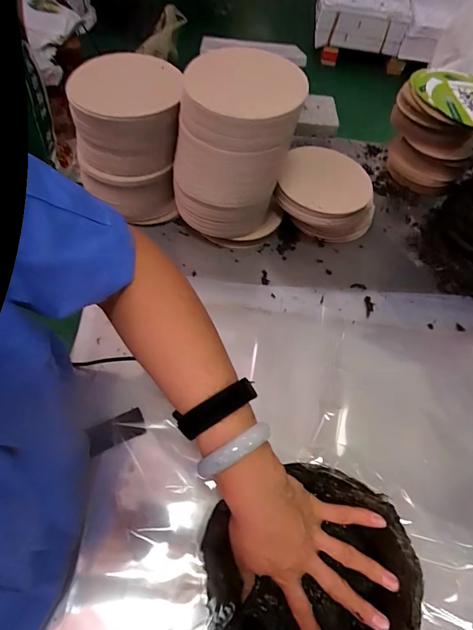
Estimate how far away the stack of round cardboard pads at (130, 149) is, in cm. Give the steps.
Opposite edges: (129, 52), (130, 224)
True size ≈ 26.5 cm
Size in the image = √((130 − 129)² + (224 − 52)²) = 172 px
Focal length ≈ 380 px
Distance from the camera = focal length × true size ÷ size in the image = 380 × 26.5 ÷ 172 = 58.5 cm
